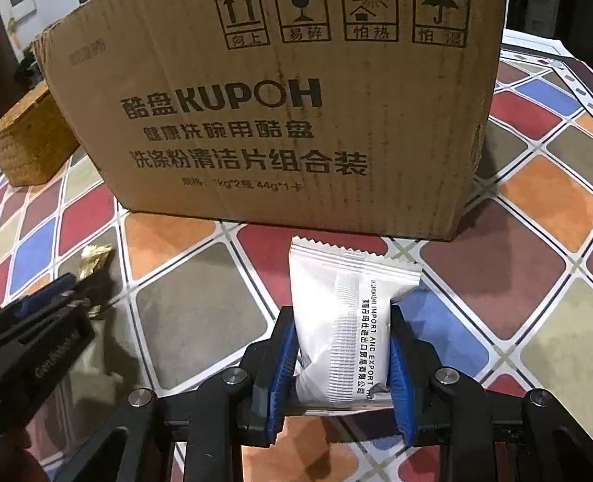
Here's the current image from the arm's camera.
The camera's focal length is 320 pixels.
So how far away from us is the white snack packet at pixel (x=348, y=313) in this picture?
9.5 cm
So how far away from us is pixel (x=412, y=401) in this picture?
6.6 cm
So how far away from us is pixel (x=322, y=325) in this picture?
9.5 cm
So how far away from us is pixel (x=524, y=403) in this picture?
5.7 cm
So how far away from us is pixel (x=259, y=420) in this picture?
6.5 cm
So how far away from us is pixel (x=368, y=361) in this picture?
8.8 cm
